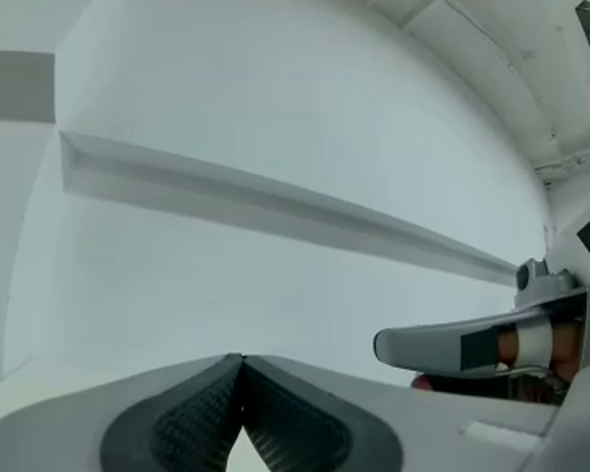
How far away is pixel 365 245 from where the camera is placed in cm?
114.6

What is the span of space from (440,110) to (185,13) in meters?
1.57

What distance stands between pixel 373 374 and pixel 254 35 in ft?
5.16

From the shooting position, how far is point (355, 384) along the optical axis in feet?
0.26

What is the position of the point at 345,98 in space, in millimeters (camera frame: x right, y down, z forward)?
(237, -587, 1010)

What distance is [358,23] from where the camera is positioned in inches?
49.23

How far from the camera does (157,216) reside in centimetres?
71.4

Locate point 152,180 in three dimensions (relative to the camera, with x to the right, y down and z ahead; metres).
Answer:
(-0.467, -0.192, 0.720)

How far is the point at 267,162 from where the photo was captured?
76.5 cm

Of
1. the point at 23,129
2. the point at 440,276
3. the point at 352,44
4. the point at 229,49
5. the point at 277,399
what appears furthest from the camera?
the point at 440,276

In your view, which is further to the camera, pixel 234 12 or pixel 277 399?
pixel 234 12

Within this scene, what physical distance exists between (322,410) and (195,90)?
2.841 ft

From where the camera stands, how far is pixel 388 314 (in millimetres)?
1171

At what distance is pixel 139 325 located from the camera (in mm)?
640

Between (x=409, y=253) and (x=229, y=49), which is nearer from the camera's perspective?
(x=229, y=49)

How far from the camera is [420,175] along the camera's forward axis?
118.5 centimetres

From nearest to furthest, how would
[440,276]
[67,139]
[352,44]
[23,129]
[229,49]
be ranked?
[23,129] < [67,139] < [229,49] < [352,44] < [440,276]

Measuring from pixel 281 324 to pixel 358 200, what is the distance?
0.54 m

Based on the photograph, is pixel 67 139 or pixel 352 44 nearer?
pixel 67 139

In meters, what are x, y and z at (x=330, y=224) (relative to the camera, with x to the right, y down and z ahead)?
(0.152, -0.048, 1.061)

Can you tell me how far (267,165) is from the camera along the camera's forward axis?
763 millimetres

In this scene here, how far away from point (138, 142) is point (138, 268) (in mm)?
388
